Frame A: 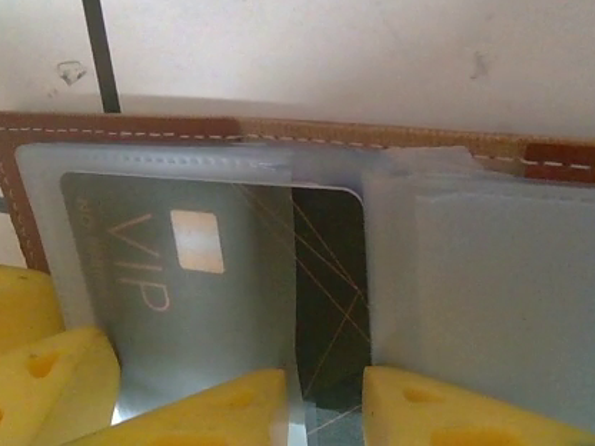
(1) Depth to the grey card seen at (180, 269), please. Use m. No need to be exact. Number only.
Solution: 0.10
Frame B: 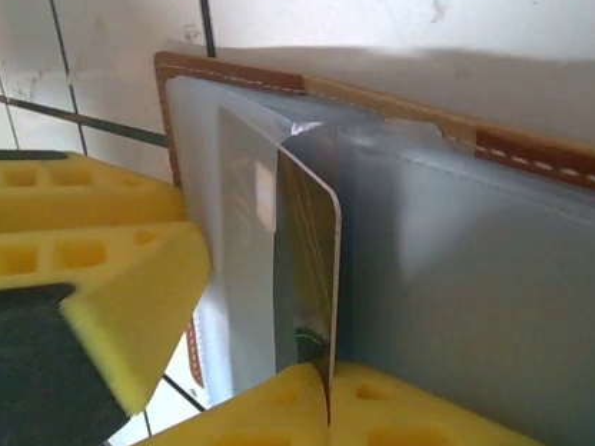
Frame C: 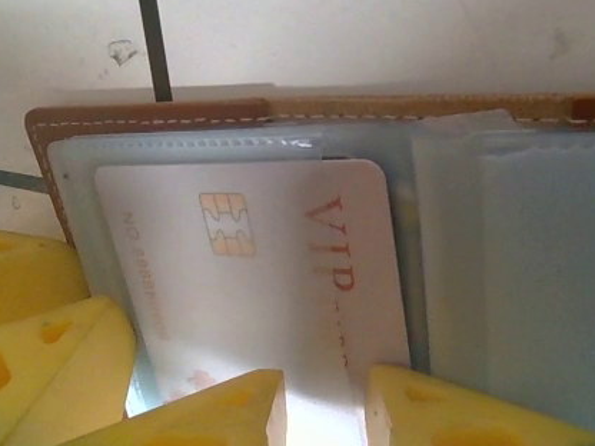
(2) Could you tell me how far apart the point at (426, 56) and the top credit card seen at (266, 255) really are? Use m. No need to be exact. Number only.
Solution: 0.04
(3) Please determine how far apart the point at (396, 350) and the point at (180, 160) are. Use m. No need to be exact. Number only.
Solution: 0.05
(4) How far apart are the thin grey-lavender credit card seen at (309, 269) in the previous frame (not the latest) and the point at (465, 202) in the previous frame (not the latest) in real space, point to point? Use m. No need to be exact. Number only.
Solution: 0.03
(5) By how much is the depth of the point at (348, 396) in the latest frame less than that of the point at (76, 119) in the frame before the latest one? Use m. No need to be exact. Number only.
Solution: 0.12
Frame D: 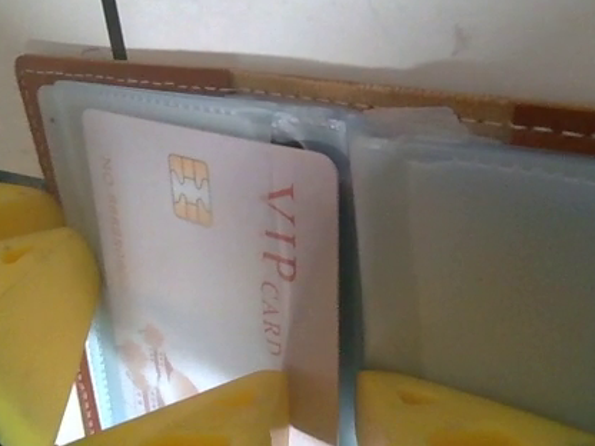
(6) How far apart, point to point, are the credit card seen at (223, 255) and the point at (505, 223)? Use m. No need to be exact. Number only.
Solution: 0.05
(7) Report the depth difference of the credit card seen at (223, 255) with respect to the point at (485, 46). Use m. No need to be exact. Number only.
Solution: 0.03
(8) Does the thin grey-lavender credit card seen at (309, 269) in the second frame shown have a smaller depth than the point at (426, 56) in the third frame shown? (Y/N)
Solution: N
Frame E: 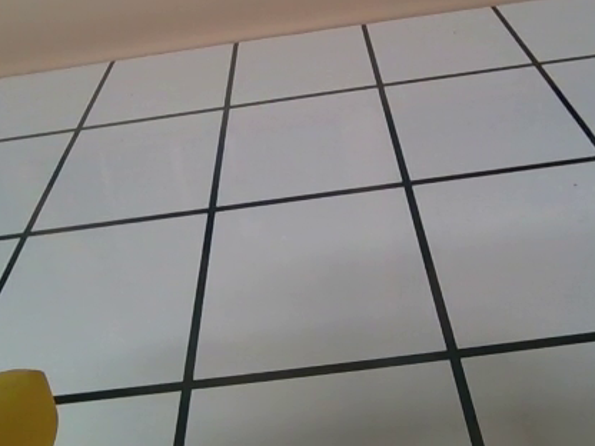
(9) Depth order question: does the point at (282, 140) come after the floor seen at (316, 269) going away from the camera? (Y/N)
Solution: Y
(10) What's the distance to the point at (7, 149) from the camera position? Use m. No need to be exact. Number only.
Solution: 0.37
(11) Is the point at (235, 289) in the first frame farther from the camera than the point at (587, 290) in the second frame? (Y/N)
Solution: Y
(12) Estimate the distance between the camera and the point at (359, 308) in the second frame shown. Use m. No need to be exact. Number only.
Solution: 0.10
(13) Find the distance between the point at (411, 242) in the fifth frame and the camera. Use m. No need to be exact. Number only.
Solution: 0.25
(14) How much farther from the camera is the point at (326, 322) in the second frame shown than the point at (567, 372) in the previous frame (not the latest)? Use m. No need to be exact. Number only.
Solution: 0.02
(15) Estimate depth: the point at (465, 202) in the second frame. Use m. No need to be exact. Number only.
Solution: 0.08
